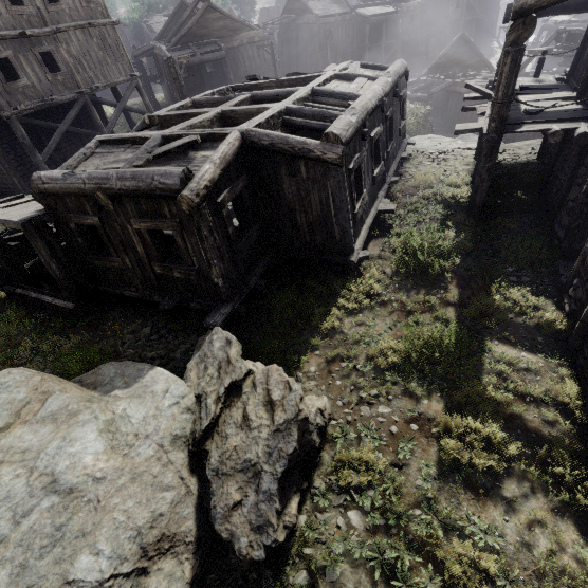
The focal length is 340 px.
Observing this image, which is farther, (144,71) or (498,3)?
(498,3)

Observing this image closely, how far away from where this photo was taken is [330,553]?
14.7 ft

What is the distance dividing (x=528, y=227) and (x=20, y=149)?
80.6 feet

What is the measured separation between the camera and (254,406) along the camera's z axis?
16.5 ft

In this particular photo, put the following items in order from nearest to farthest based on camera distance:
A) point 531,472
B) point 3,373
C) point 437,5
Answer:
point 531,472 < point 3,373 < point 437,5

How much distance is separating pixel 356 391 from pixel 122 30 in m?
62.4

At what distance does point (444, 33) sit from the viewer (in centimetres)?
4621

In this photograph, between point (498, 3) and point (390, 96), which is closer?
point (390, 96)

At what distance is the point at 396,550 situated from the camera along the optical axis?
434cm

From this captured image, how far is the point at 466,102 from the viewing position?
92.7 feet

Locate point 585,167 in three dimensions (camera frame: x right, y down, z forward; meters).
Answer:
(6.76, -2.92, 7.68)

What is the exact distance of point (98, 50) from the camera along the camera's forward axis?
2067 cm

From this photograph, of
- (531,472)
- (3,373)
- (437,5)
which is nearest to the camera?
(531,472)

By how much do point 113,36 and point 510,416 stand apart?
28166mm

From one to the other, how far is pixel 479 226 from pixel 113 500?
10.6 meters

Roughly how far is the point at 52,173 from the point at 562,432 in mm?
11218

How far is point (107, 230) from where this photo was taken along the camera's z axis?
27.0 feet

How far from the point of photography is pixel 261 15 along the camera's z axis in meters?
71.8

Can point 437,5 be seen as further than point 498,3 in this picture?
No

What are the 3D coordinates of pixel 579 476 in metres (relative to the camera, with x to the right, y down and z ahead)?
(4.06, 2.60, 4.65)

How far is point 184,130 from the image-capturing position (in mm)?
8446

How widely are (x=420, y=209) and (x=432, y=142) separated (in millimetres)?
7484

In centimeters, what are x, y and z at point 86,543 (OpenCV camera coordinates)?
(-243, 293, 400)
